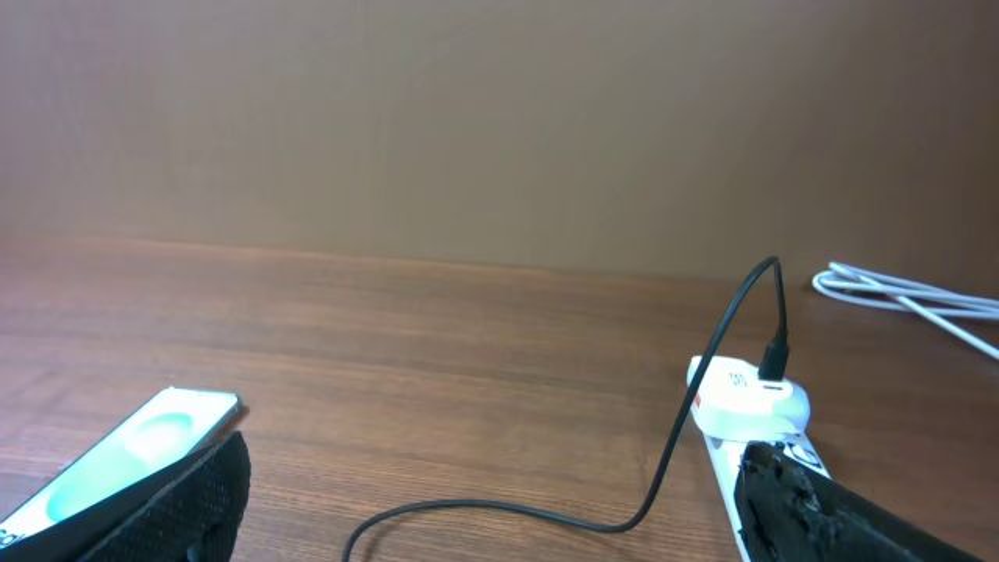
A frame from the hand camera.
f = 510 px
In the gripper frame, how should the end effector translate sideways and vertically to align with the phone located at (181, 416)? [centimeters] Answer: Left 22.9 cm, down 17.0 cm.
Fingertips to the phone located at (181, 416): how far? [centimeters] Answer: Approximately 35.9 cm.
